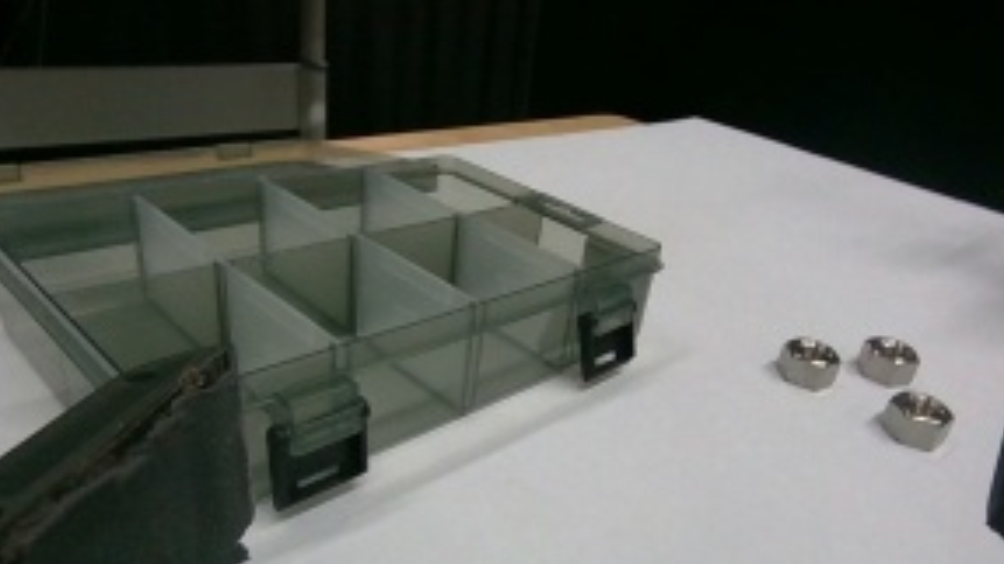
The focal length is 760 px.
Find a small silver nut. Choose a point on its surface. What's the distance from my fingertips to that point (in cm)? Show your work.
Where the fingertips would meet: pixel (618, 394), depth ≈ 11.2 cm
Small silver nut: pixel (918, 418), depth ≈ 26.9 cm
Forward = object depth - fingertip depth = 26.9 - 11.2 = 15.7 cm
Right of the fingertips ≈ 12.2 cm
Down from the fingertips ≈ 1.8 cm
Total distance = √(forward² + right² + down²) = √(15.7² + 12.2² + 1.8²) = 20.0 cm
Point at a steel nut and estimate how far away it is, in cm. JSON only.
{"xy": [886, 359], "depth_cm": 31.0}
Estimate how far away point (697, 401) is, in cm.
27.8
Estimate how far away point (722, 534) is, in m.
0.217
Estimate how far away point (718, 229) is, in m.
0.448
